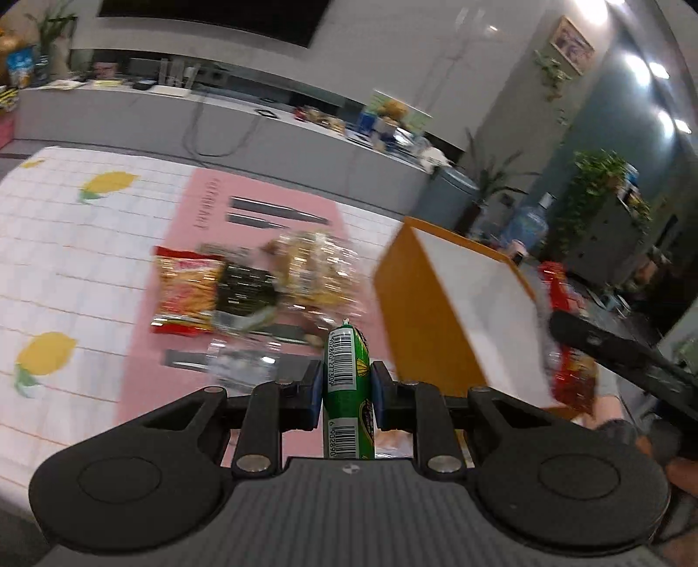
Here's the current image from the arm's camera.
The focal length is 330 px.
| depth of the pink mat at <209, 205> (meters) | 0.452 |
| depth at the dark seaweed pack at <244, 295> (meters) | 0.317 |
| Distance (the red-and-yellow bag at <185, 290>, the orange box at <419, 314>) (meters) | 0.237 |
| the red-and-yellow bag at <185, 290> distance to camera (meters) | 0.283 |
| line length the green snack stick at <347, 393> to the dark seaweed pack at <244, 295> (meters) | 0.221 |
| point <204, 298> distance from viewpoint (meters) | 0.292 |
